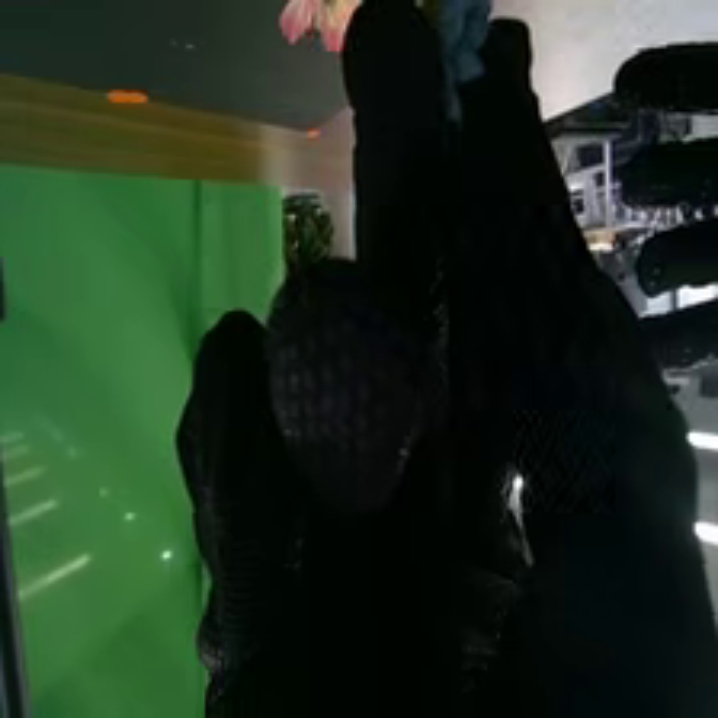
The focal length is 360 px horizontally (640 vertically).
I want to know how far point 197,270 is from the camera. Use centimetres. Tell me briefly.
From the lens, point 197,270 is about 122.1 centimetres away.

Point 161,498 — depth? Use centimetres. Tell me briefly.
Point 161,498 has a depth from the camera of 112.1 centimetres.

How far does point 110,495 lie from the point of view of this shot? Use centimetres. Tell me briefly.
Point 110,495 is at a depth of 100.0 centimetres.

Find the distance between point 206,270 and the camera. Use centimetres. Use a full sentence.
From where the picture was taken, point 206,270 is about 124.9 centimetres away.

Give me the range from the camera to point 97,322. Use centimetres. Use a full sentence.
The estimated depth of point 97,322 from the camera is 96.9 centimetres.

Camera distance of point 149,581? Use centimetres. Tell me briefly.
From the lens, point 149,581 is about 109.0 centimetres away.

